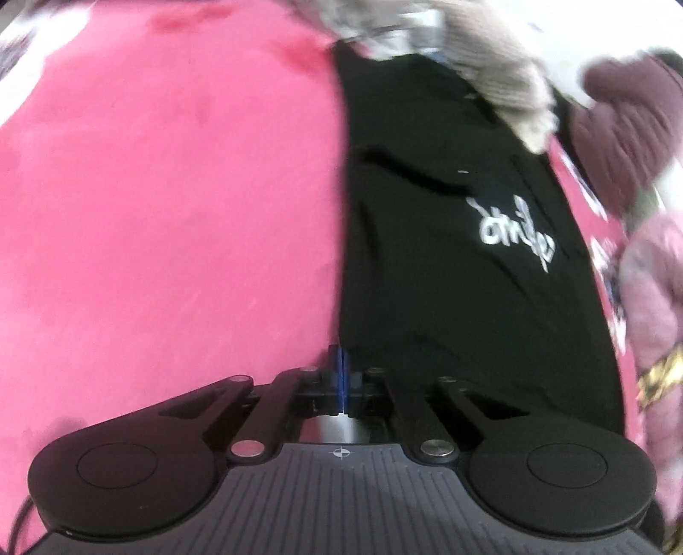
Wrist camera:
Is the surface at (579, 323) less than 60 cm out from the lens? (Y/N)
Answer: Y
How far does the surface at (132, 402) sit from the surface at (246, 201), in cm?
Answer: 11.6 cm
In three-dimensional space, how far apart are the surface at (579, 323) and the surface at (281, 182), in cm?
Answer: 34.9 cm
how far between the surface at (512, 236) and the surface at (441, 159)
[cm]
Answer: 10.0 cm
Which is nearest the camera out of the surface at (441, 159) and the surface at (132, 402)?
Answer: the surface at (132, 402)
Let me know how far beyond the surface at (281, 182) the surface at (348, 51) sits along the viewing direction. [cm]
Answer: 9.9 cm
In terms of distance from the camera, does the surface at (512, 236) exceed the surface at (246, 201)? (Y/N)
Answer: Y
